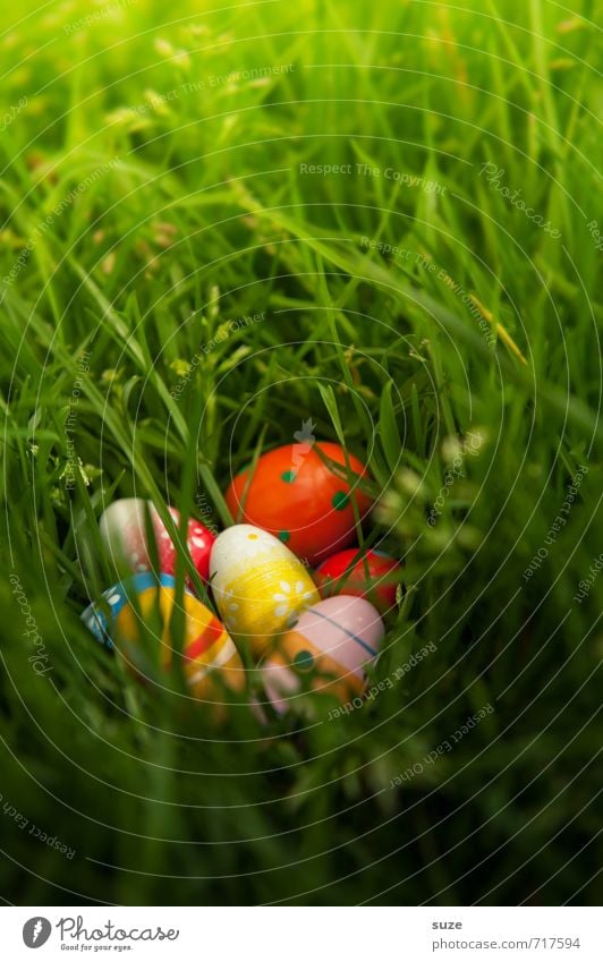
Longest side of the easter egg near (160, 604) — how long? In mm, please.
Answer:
About 44 millimetres.
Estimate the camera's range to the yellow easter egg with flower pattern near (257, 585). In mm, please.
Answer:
About 451 millimetres.
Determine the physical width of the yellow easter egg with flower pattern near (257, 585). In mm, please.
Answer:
About 27 millimetres.
